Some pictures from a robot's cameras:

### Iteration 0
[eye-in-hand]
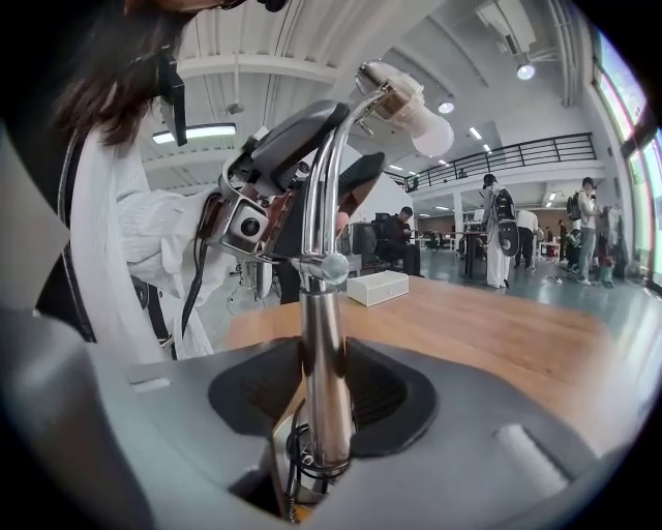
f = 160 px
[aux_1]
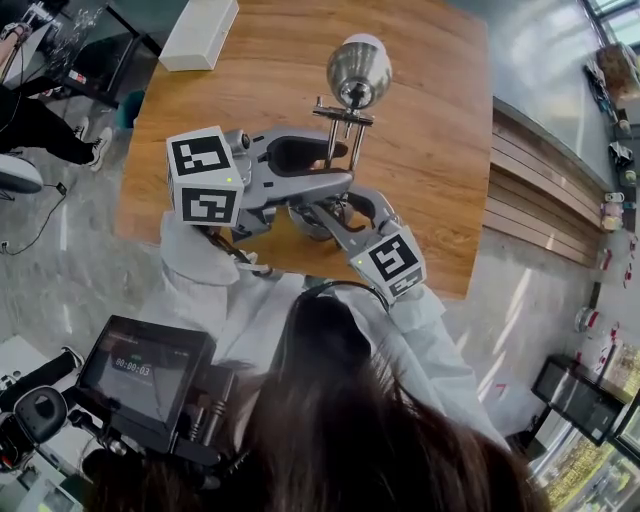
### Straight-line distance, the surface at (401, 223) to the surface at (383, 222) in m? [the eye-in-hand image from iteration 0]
~0.35 m


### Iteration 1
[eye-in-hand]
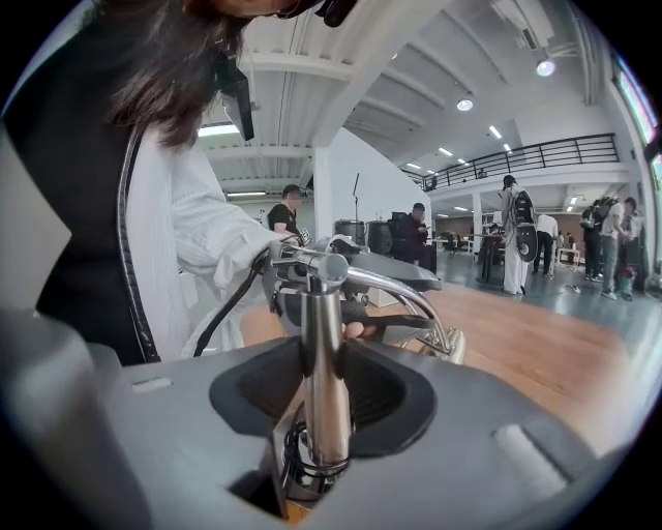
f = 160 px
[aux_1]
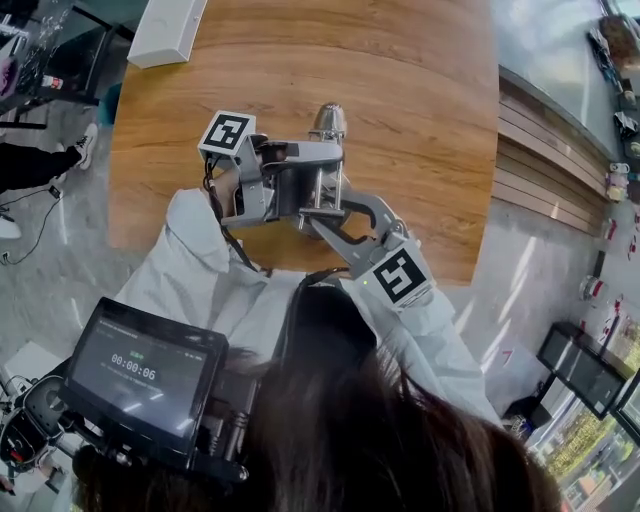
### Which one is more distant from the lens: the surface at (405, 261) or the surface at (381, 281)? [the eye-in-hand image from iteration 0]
the surface at (405, 261)

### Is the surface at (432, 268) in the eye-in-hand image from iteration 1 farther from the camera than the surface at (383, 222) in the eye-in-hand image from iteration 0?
no

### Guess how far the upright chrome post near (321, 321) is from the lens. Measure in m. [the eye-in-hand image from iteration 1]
~0.09 m

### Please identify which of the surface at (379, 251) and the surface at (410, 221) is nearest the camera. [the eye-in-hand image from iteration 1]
the surface at (410, 221)

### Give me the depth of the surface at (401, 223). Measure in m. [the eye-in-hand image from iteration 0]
~2.44 m

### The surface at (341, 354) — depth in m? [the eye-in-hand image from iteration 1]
~0.10 m

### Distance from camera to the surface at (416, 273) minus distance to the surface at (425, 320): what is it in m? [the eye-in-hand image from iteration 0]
~1.82 m

